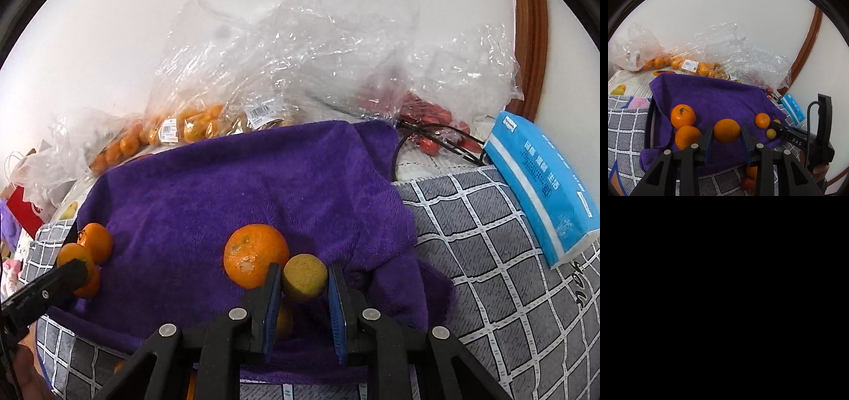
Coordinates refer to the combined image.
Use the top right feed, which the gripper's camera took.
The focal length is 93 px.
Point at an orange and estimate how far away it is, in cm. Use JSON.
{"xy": [727, 130], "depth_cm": 10.4}
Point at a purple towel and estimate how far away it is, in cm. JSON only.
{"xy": [713, 98], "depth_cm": 23.4}
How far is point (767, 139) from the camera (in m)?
0.201
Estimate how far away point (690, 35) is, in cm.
26.1
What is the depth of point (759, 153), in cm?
6.9
